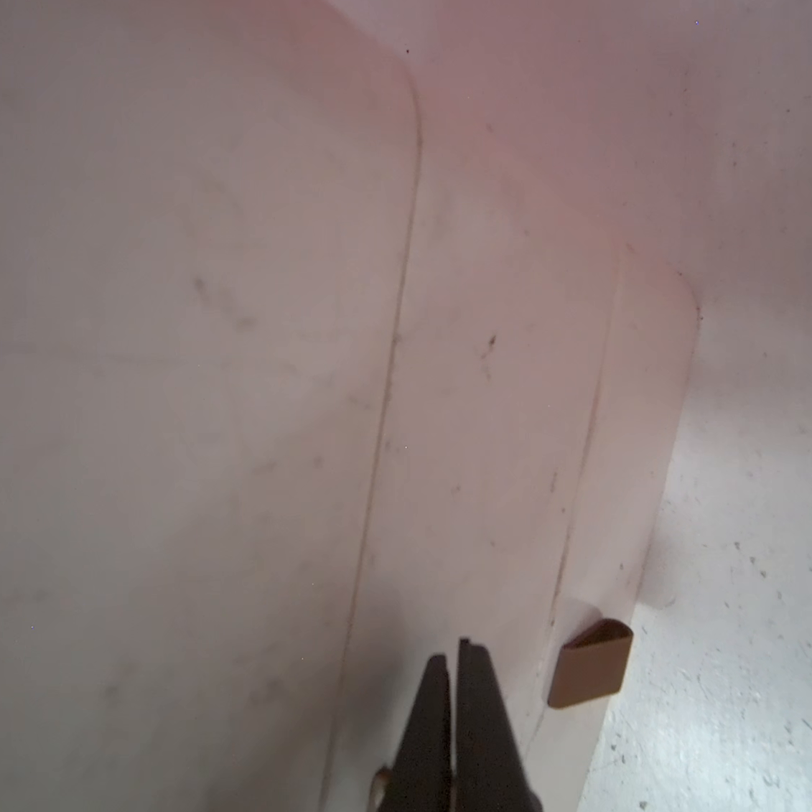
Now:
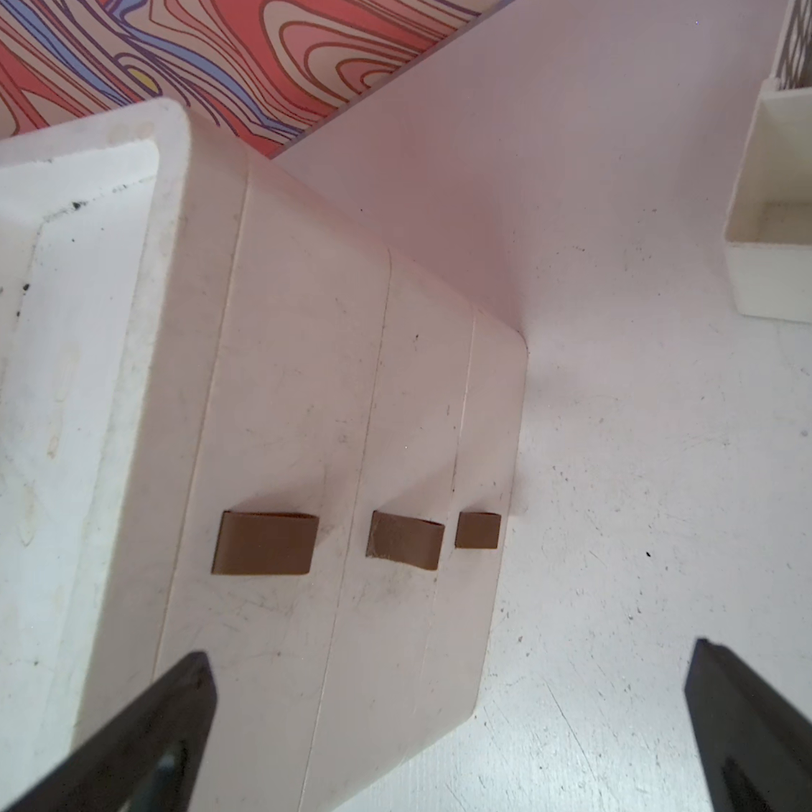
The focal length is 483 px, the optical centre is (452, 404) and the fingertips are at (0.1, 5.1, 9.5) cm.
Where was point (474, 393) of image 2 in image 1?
[605, 432]
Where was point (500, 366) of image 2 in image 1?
[651, 362]
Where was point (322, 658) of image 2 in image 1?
out of view
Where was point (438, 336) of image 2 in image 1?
[539, 321]
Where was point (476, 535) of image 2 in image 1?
[587, 683]
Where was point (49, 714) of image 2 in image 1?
out of view
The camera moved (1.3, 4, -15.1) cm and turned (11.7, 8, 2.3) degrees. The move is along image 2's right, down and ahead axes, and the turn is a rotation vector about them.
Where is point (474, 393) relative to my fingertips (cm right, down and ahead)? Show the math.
Match in image 1: (605, 432)
Lens distortion: small
Without the rotation = (605, 432) rotated by (-11.7, -8, -2.3) degrees = (540, 526)
Shift in y = 526 - 393 = 133 px
Pixels from centre = 526 - 404 = 122 px
Depth = (focal length * move down - pixels from centre * move ahead) / shift = (483 * 4 - 122 * (-15.1)) / 133 = (1932 - (-1842.2)) / 133 = 3774.2 / 133 = 28.4 cm
Right of the camera = (x - centre x) * depth / focal length = (474 - 452) * 28.4 / 483 = 1.3 cm
Down from the camera = (y - centre y) * depth / focal length = (393 - 404) * 28.4 / 483 = -0.6 cm
From the fingertips = (right, down, depth) - fingertips = (1.3, -0.6, 28.4) - (0.1, 5.1, 9.5) = (1.2, -5.7, 18.9) cm
Between the fingers? no
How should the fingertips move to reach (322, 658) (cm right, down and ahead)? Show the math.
Match in image 1: out of view, so can't triangulate
Estimated depth ~ 20.7 cm
Right of the camera ~ -5.5 cm
Down from the camera ~ 10.2 cm
From the fingertips = (right, down, depth) - fingertips = (-5.5, 10.2, 20.7) - (0.1, 5.1, 9.5) = (-5.6, 5.1, 11.2) cm
Between the fingers? no
